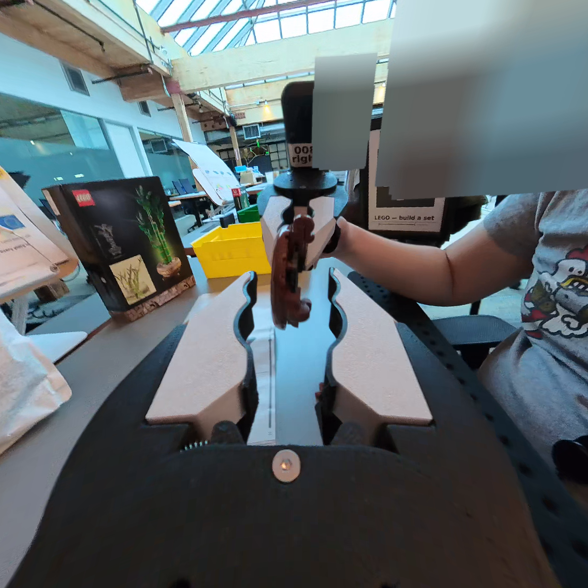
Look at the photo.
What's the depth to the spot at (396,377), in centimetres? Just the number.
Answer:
7.2
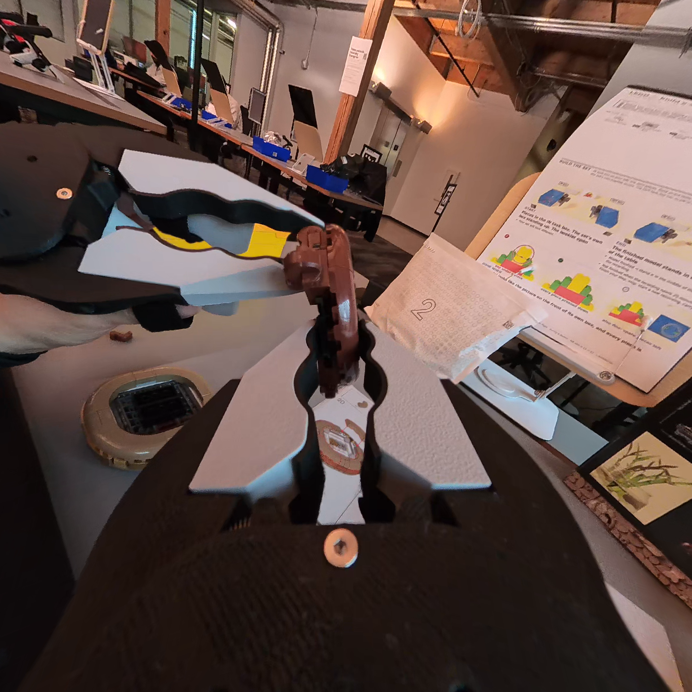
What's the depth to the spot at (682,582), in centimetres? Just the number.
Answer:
30.3
